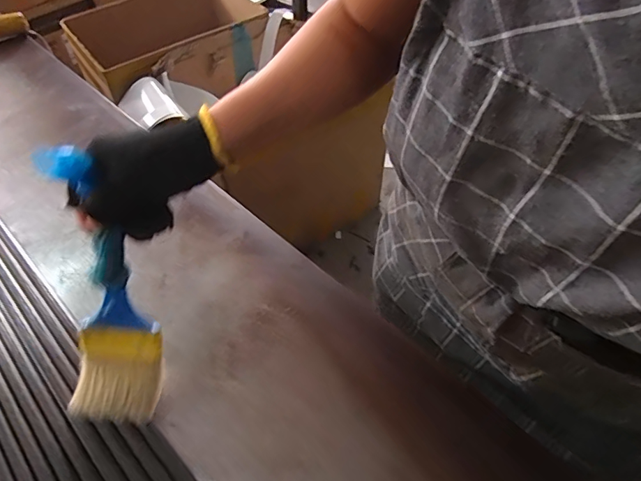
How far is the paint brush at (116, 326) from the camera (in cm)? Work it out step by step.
Opposite edges: (80, 148), (120, 421)
Actual size parallel to the image plane ≈ 21.7 cm
Size in pixels = √((120 - 80)² + (421 - 148)²) = 276 px
Focal length ≈ 450 px
Distance from the camera = focal length × actual size / size in pixels = 450 × 21.7 / 276 = 35.4 cm
